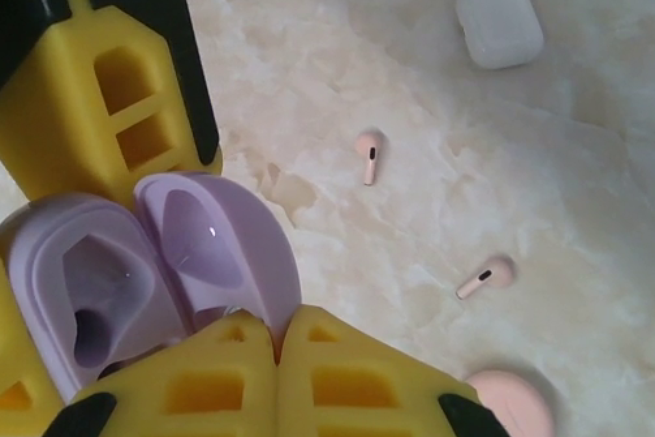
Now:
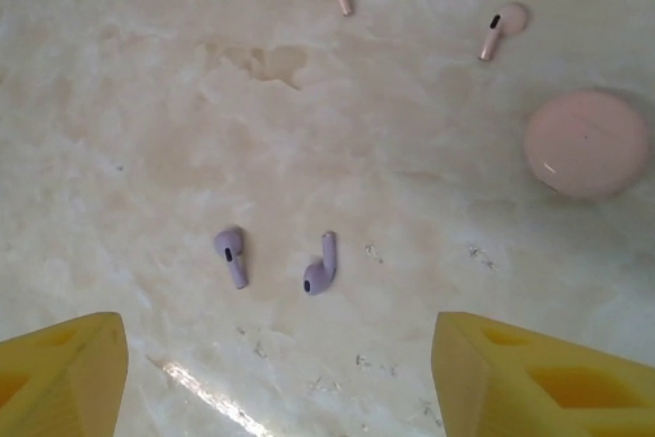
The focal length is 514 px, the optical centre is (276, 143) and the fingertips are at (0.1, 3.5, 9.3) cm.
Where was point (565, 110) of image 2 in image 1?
[501, 393]
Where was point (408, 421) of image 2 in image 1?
out of view
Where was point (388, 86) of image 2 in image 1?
[372, 271]
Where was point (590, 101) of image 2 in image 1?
[524, 397]
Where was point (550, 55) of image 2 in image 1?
[513, 322]
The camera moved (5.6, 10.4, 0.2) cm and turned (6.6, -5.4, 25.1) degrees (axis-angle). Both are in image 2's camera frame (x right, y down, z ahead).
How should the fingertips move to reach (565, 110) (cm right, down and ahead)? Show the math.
In image 1: (501, 393)
Lens distortion: small
With the camera's turn undone = (501, 393) rotated by (-6.6, 5.4, -25.1) degrees = (685, 338)
Disparity in y = 338 - 110 = 228 px
Pixels from centre = 338 - 143 = 195 px
Depth = (focal length · move down - pixels from centre · move ahead) / disparity = (514 · 10.4 - 195 · 0.2) / 228 = (5345.6 - 39) / 228 = 5306.6 / 228 = 23.3 cm
Right of the camera ≈ 13.3 cm
Down from the camera ≈ -1.5 cm
From the fingertips = (right, down, depth) - fingertips = (13.3, -1.5, 23.3) - (0.1, 3.5, 9.3) = (13.2, -5.0, 14.0) cm
Between the fingers? no
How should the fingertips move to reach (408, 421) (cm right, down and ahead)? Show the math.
In image 1: out of view, so can't triangulate
Depth by eye ≈ 23.8 cm
Right of the camera ≈ 6.2 cm
Down from the camera ≈ 13.0 cm
From the fingertips = (right, down, depth) - fingertips = (6.2, 13.0, 23.8) - (0.1, 3.5, 9.3) = (6.1, 9.5, 14.5) cm
Between the fingers? no
